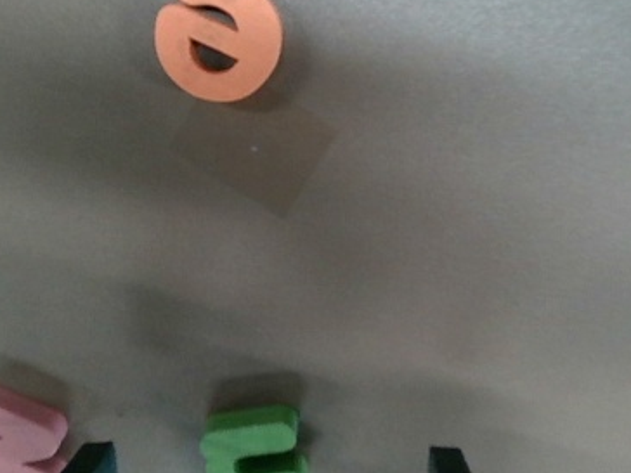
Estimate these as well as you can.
Operator: At what distance from the camera does point (451, 271) appear, in mm?
Robot: Somewhere near 156mm.
Operator: What's the depth to point (193, 309), in mm?
Robot: Looks like 161mm.
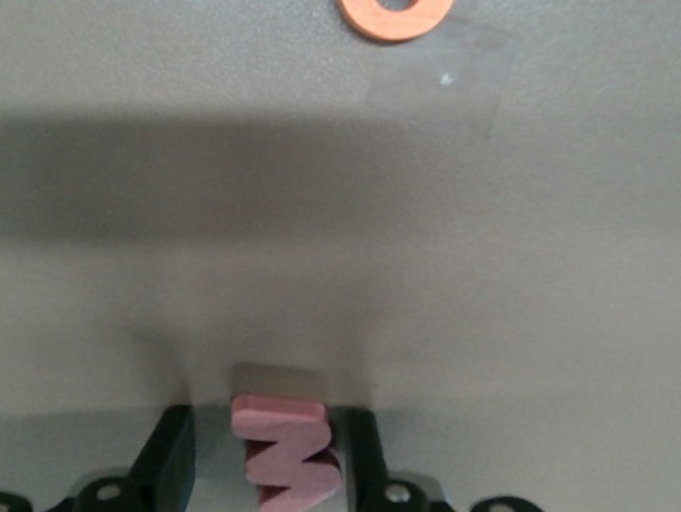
Operator: At what distance from the camera does point (34, 400) appear, in mm?
Robot: Somewhere near 150mm.
Operator: What's the depth to point (124, 290), in mm?
Robot: Looks like 143mm.
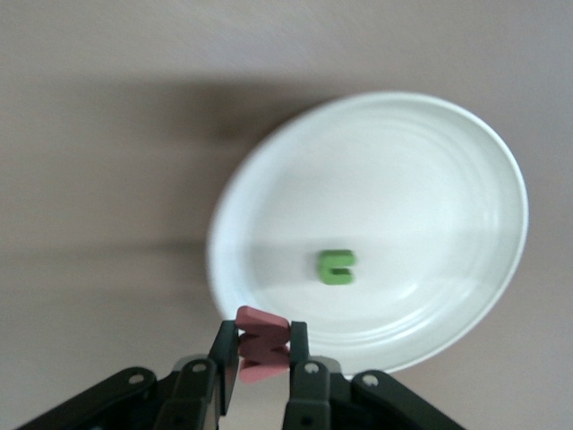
Operator: At what distance from the camera does point (460, 230) appear, in mm?
Robot: Somewhere near 236mm.
Operator: What's the depth to point (180, 302), in mm?
Robot: Looks like 241mm.
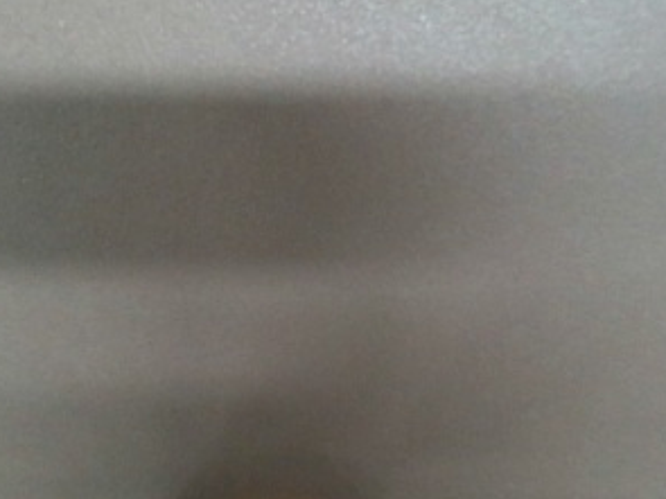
Operator: At what distance from the camera does point (640, 134) appear, in mm?
Robot: Somewhere near 142mm.
Operator: What's the depth to point (545, 224), in mm?
Robot: Looks like 145mm.
